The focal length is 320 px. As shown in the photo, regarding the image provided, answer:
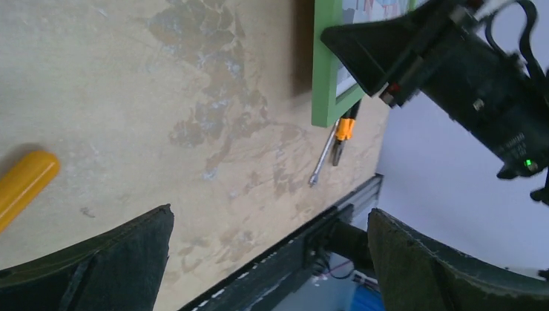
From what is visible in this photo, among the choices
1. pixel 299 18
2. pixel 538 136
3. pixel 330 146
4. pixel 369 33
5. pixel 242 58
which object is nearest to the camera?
pixel 538 136

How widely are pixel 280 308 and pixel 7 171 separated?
0.466 meters

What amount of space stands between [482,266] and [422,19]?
209mm

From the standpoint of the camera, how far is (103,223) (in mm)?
233

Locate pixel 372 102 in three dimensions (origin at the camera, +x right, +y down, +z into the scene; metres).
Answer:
(0.195, -0.105, 0.628)

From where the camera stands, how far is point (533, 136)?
217mm

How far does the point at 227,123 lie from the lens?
309mm

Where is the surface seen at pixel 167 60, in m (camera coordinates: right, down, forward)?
(-0.079, -0.070, 0.239)

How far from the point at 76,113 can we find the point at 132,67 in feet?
0.153

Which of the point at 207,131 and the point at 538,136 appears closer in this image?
the point at 538,136

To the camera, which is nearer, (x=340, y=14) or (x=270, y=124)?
(x=340, y=14)

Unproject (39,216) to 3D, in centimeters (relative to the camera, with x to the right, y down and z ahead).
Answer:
(-14.3, 3.7, 19.8)

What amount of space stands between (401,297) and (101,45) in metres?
0.211

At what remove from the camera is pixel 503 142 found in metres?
0.228

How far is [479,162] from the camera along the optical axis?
2.317 ft

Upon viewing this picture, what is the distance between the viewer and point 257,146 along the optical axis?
36.0 centimetres

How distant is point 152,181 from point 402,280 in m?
0.211

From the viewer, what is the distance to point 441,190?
30.13 inches

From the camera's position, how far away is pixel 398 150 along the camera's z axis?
0.810 metres

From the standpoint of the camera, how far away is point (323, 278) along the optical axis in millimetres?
662

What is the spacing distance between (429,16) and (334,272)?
1.811ft

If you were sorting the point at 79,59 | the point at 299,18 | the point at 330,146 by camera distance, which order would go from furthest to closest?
the point at 330,146, the point at 299,18, the point at 79,59

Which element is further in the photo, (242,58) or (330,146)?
(330,146)
